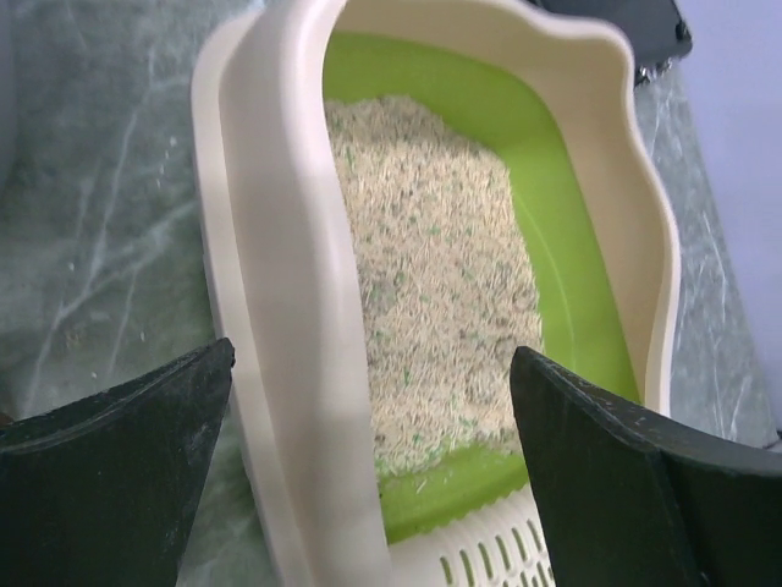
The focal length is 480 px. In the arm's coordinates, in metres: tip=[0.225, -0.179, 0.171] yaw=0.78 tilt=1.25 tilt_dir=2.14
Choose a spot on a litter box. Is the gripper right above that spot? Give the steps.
Litter box: pixel (530, 82)
Spot straight below the gripper: (326, 366)
Offset right in the image ≈ 0.159 m
Offset up in the image ≈ 0.222 m
Image right, in the arm's axes = (cos(yaw), sin(yaw)) = (cos(0.78), sin(0.78)) = (0.711, 0.703)
Image up, in the arm's axes = (-sin(yaw), cos(yaw)) = (-0.703, 0.711)
Move = offset right × image right + offset up × image up = 0.159 × (0.711, 0.703) + 0.222 × (-0.703, 0.711) = (-0.043, 0.270) m
New position = tip + move = (0.225, -0.179) + (-0.043, 0.270) = (0.182, 0.091) m
Distance to move = √((-0.043)² + 0.270²) = 0.273 m
Lined up (within 0.02 m)? 0.273 ≥ 0.02, so no
